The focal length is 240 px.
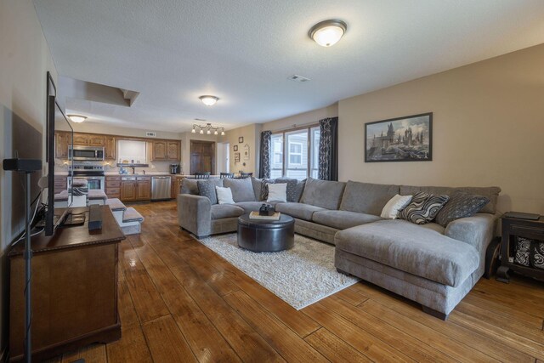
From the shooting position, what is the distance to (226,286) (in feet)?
7.56

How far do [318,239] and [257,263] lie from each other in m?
1.25

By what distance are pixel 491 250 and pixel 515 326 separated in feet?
3.19

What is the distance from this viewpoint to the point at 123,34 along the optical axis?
2465mm

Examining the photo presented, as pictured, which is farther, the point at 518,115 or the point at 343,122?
the point at 343,122

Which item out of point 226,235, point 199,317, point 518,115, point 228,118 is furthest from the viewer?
point 228,118

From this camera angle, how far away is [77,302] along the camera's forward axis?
1.45 m

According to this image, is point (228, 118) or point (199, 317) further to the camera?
point (228, 118)

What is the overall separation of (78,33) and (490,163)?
4.85m

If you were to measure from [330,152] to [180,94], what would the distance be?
306 cm

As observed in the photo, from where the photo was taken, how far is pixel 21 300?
1.27 m

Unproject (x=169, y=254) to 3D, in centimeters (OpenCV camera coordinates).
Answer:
(-132, 94, 311)

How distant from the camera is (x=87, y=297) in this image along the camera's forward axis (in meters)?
1.47

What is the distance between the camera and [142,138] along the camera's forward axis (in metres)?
8.06

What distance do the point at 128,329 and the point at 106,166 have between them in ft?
24.3

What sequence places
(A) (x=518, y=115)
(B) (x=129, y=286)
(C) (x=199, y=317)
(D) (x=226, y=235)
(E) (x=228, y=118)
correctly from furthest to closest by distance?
(E) (x=228, y=118) → (D) (x=226, y=235) → (A) (x=518, y=115) → (B) (x=129, y=286) → (C) (x=199, y=317)

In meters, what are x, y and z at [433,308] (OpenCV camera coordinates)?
(1.26, 0.99, 1.88)

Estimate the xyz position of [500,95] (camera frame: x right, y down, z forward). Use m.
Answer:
(2.69, -1.01, 2.84)

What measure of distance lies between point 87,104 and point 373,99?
577 cm

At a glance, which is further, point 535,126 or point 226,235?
point 226,235

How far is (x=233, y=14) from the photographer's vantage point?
2.09 meters

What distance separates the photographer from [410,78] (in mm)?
3516

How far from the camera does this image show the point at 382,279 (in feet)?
7.20
